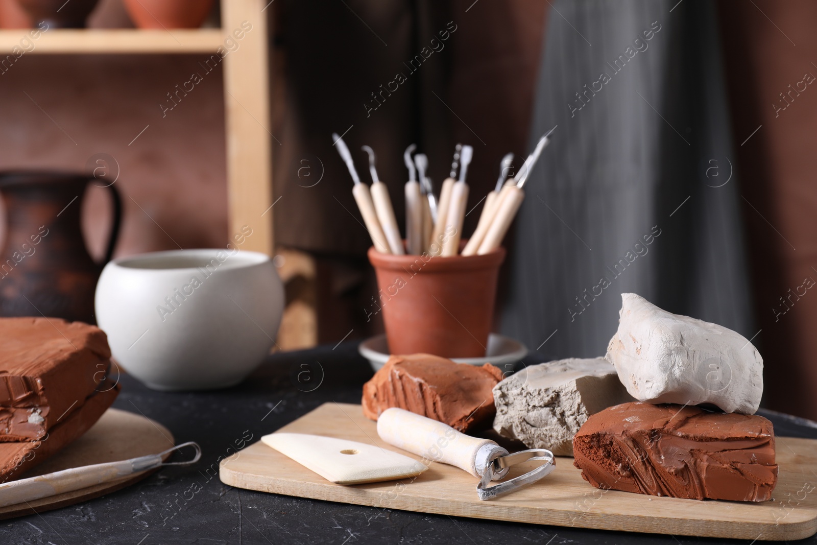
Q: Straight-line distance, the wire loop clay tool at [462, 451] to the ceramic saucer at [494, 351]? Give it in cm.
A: Around 23.4 centimetres.
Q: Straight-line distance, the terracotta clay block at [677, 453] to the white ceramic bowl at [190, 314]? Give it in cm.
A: Around 36.3 centimetres.
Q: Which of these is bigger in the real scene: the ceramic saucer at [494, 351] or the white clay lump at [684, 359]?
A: The ceramic saucer.
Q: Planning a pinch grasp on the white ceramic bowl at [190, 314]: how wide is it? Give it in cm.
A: Around 13.4 centimetres.
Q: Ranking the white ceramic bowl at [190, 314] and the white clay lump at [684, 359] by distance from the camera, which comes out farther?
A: The white ceramic bowl.
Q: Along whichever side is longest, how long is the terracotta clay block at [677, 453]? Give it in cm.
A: Around 11.0 centimetres.
